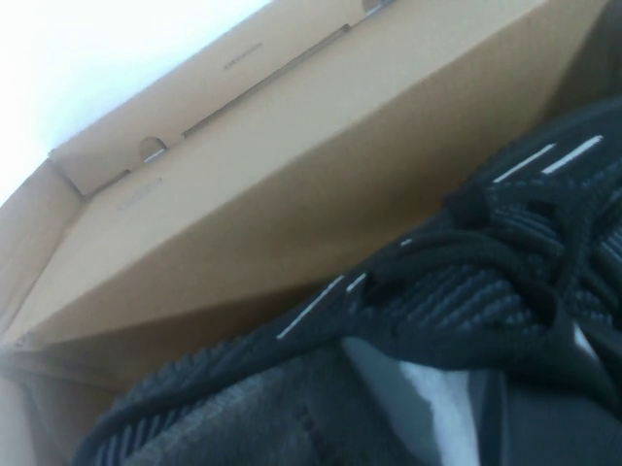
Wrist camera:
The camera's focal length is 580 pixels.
extra depth of point column 46, row 15 over point column 336, row 194: 13.3 centimetres
less depth (point column 68, row 169 vs point column 322, row 257): point column 322, row 257
distance from camera to point column 78, row 65: 42.0 centimetres
camera proximity point column 416, row 29 vs point column 579, row 67: point column 579, row 67
point column 322, row 257 distance from point column 416, row 29: 12.8 centimetres
